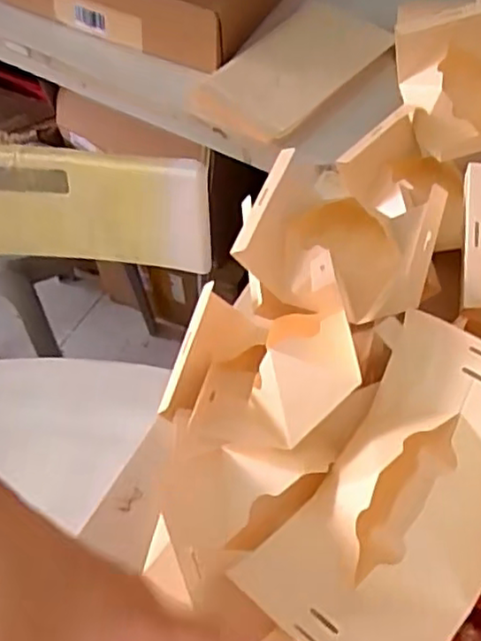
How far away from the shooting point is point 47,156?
728 mm

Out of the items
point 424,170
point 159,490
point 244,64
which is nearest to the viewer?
point 159,490

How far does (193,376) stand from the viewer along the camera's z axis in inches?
22.26

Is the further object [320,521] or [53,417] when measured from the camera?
[53,417]

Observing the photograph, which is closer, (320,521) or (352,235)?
(320,521)

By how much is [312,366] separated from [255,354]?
0.12 metres

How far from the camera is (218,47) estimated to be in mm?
796

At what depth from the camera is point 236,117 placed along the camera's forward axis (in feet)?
2.47

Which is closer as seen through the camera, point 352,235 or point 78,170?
point 352,235

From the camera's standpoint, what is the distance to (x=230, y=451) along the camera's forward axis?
49.3 centimetres

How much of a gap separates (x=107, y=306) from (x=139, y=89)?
2.375ft

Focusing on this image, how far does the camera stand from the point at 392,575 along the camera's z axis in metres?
0.42

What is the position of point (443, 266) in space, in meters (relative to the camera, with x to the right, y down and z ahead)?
(0.207, -0.055, 0.641)

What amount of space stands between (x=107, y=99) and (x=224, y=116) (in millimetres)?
181

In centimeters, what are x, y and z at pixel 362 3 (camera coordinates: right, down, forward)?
(20.5, -53.5, 103.7)

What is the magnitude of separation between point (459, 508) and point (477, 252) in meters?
0.21

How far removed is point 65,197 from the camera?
74.5 cm

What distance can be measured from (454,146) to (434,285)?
179 mm

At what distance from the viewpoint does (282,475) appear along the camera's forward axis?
18.38 inches

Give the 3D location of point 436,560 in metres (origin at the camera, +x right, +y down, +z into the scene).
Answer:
(0.126, 0.153, 0.419)

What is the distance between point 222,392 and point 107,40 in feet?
1.75

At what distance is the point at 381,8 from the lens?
1.04 metres

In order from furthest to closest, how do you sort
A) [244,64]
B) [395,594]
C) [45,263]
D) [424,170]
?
[45,263] > [244,64] > [424,170] > [395,594]
